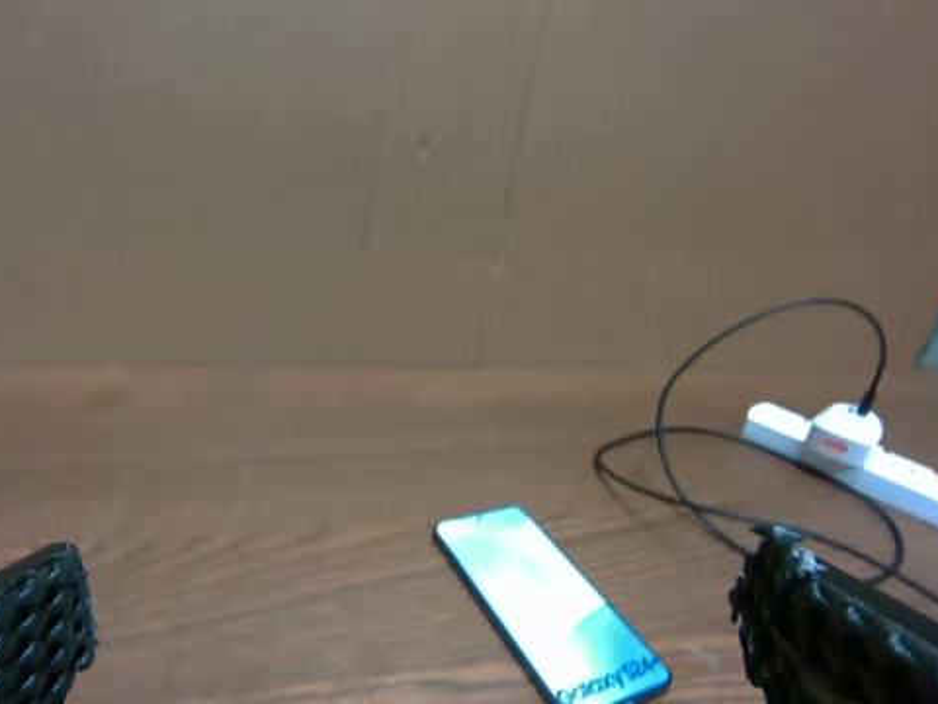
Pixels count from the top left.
left/right distance from the fingertips to the phone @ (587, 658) Right 0.107 meters
Up or down, in the image from the gripper's camera, to point the fingers at the phone? Down
Question for the scene: gripper goes 0.09 meters ahead in its facing direction — is the phone still beyond it? Reply YES or NO. YES
